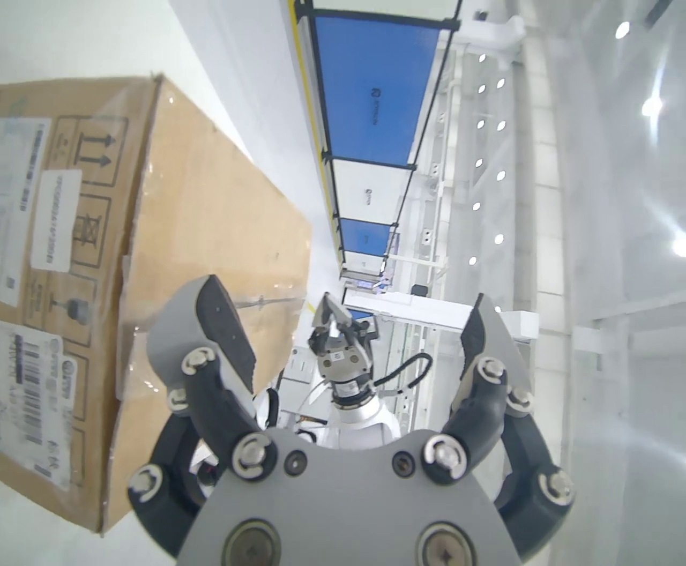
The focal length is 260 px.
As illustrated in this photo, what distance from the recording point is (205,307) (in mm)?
89

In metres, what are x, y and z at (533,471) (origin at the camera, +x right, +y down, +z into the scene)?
(0.048, 0.050, 0.063)

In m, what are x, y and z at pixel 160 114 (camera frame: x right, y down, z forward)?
(-0.090, -0.079, 0.115)

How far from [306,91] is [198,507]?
2.91m

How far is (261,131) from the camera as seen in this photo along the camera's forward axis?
1.74 meters

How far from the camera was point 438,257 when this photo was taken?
21.075 feet

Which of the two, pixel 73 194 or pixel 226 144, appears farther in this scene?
pixel 226 144

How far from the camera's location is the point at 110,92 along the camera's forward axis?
112mm

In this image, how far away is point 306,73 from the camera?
2.21m

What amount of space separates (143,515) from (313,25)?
272.1cm

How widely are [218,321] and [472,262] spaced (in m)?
6.97

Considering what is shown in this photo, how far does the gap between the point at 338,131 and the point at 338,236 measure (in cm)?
243.6

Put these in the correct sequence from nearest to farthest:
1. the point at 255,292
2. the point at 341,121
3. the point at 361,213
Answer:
the point at 255,292
the point at 341,121
the point at 361,213

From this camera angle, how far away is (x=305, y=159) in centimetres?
270.8

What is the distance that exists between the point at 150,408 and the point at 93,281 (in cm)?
8.2

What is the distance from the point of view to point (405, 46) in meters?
1.85

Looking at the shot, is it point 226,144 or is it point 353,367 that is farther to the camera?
point 353,367

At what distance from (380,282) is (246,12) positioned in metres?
5.67

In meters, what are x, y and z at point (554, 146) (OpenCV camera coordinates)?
(4.071, -2.727, 4.866)

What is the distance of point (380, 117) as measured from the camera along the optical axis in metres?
2.50

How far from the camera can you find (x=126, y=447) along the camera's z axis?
0.13 m

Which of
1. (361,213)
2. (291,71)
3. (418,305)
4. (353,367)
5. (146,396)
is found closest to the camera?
(146,396)

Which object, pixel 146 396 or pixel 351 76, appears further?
pixel 351 76
